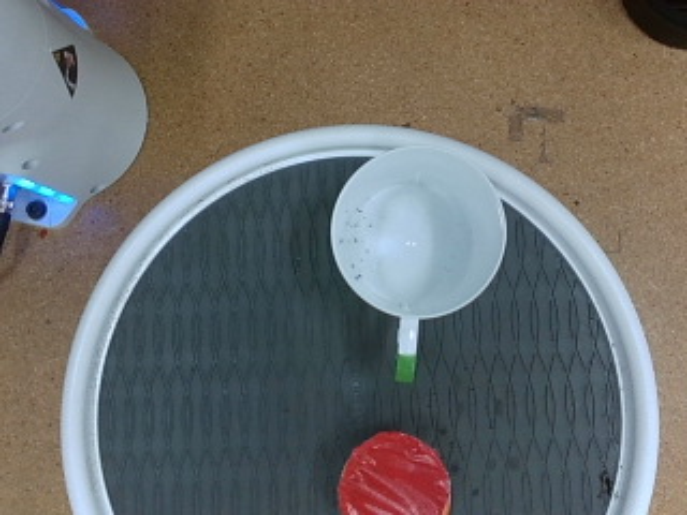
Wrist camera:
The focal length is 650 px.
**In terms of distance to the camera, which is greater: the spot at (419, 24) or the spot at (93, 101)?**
the spot at (419, 24)

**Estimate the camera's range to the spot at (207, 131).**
roughly 543 mm

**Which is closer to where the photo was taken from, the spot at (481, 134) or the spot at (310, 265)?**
the spot at (310, 265)

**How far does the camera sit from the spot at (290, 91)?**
roughly 545 mm

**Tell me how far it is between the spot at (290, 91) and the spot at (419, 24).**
roughly 120 mm

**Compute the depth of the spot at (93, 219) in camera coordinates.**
roughly 538 mm

